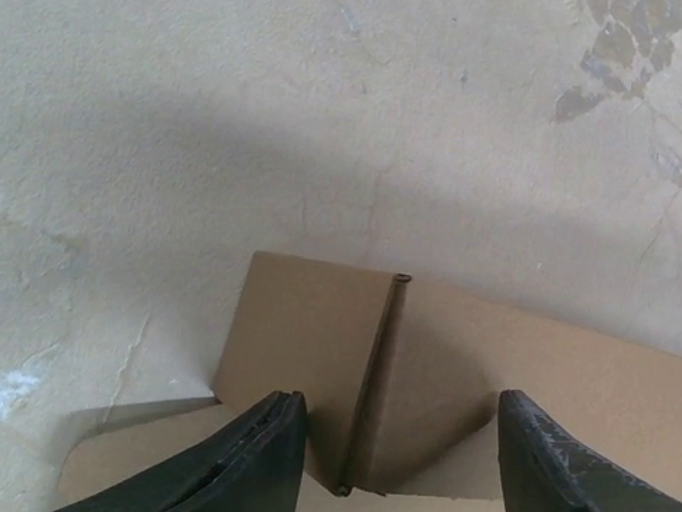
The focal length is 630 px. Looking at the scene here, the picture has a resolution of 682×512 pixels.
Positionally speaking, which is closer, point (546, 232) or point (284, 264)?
point (284, 264)

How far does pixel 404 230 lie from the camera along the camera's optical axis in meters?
0.24

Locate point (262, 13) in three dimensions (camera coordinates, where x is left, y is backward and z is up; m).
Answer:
(0.024, -0.211, 0.077)

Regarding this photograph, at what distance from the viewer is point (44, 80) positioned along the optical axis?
18.7cm

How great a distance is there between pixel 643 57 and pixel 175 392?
26.2 cm

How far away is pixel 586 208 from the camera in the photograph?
0.29 metres

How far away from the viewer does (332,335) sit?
0.15 meters

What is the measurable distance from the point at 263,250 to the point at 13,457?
95 millimetres

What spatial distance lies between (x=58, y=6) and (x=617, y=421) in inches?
7.54

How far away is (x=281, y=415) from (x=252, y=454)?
23mm

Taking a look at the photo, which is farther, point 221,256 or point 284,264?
point 221,256

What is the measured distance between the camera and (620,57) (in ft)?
0.95

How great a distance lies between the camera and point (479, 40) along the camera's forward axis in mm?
251

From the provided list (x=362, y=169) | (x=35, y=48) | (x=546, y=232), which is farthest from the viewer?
(x=546, y=232)

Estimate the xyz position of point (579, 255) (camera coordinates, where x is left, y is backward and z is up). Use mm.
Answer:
(-116, -291, 1)

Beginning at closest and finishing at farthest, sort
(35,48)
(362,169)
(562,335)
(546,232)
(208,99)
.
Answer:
(562,335) < (35,48) < (208,99) < (362,169) < (546,232)

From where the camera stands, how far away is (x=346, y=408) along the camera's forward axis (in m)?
0.13

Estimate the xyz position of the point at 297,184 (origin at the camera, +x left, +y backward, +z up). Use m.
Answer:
(0.014, -0.223, 0.024)

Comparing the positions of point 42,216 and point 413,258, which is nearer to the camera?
point 42,216

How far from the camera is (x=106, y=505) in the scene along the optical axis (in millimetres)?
82

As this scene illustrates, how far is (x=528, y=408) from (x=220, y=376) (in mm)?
119

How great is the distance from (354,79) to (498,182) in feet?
0.25

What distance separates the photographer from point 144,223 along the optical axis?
0.20 metres
